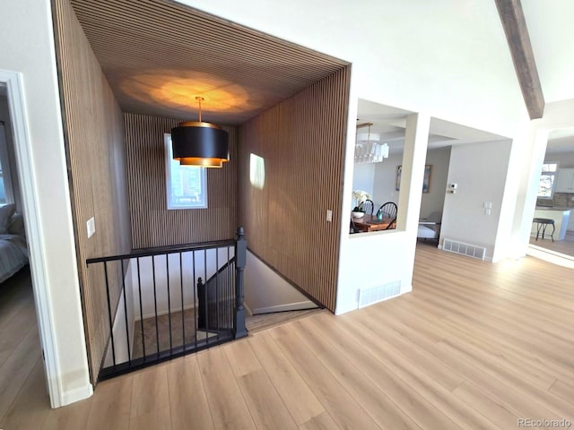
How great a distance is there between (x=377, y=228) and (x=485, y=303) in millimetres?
1656

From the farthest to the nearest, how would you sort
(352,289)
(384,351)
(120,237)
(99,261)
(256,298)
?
(256,298)
(120,237)
(352,289)
(384,351)
(99,261)

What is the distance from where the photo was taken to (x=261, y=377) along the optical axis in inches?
72.2

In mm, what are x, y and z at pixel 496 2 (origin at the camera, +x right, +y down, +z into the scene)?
(2668, -2713, 3051)

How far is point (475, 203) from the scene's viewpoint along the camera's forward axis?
496cm

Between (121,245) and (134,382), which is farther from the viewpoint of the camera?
(121,245)

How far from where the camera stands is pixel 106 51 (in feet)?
7.03

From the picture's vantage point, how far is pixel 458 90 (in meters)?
3.23

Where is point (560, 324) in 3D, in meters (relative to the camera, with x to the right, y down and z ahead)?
(3.03, 1.21, 2.65)

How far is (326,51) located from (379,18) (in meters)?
0.79

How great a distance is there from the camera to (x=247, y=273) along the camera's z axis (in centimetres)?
504

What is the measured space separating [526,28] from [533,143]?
2090mm

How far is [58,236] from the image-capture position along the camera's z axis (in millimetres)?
1432

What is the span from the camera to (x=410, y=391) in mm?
1742

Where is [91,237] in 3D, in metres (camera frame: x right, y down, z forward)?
(-1.50, 0.17, 1.83)

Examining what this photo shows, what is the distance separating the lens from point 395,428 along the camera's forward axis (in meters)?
1.46

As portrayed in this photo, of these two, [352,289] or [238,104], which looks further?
[238,104]

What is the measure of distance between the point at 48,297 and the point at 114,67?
2268 millimetres

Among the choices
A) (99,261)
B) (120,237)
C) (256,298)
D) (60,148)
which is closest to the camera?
(60,148)

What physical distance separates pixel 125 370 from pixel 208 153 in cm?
221

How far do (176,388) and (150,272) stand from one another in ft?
12.1

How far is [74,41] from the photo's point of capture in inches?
63.9
